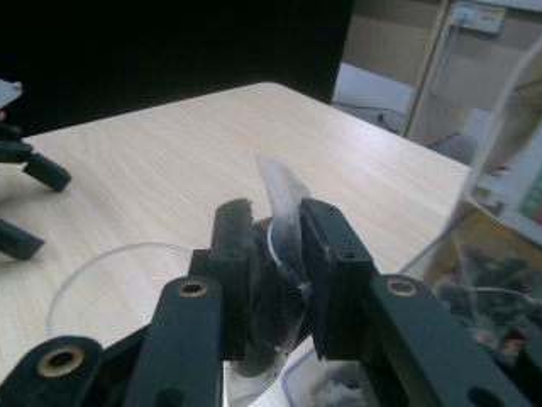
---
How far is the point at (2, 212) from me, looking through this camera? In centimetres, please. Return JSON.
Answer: {"result_cm": 31.4}
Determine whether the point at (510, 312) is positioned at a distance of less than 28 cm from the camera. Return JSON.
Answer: {"result": true}
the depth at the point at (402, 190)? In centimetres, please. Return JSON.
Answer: {"result_cm": 40.2}
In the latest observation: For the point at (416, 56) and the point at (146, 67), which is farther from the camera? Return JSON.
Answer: {"result": "point at (416, 56)"}
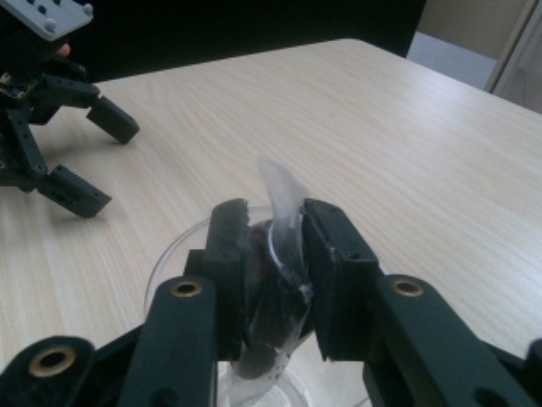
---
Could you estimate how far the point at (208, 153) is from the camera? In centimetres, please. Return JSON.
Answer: {"result_cm": 31.0}
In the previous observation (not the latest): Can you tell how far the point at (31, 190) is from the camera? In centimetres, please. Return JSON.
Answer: {"result_cm": 34.3}
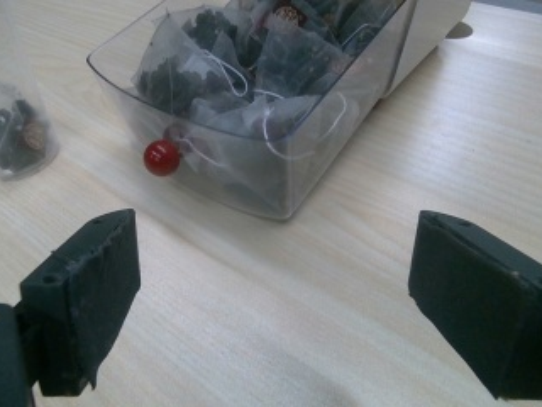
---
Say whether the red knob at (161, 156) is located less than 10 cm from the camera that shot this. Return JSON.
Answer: {"result": false}
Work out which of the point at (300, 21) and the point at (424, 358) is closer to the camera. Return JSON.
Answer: {"result": "point at (424, 358)"}
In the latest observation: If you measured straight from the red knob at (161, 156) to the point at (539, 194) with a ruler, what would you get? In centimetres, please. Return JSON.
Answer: {"result_cm": 20.5}
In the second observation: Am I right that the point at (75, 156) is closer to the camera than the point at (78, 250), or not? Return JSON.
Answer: {"result": false}
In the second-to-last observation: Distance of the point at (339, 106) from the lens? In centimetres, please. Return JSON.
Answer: {"result_cm": 39.3}
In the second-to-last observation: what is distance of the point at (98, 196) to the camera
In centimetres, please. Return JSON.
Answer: {"result_cm": 22.9}
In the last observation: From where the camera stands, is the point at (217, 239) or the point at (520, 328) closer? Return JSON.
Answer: {"result": "point at (520, 328)"}
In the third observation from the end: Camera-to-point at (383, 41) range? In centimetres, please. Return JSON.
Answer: {"result_cm": 157.5}
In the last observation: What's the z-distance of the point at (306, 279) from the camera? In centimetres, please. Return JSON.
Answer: {"result_cm": 17.1}
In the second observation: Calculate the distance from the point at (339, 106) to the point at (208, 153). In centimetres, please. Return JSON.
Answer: {"result_cm": 16.1}
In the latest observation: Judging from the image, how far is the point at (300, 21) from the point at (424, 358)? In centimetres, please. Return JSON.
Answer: {"result_cm": 18.6}
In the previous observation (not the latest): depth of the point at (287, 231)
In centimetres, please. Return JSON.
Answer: {"result_cm": 9.7}
